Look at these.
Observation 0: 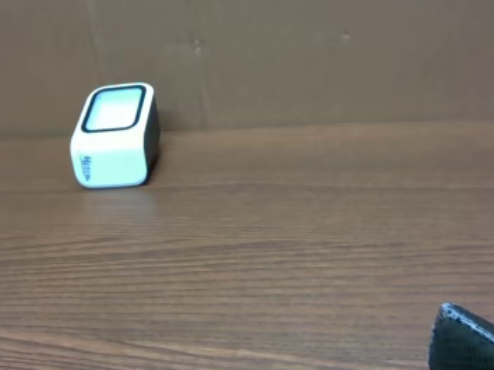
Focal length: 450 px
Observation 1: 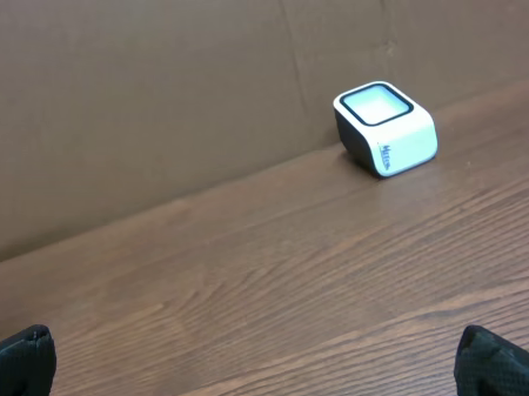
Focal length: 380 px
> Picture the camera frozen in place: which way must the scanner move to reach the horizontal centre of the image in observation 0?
right
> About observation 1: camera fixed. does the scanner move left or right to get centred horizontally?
left
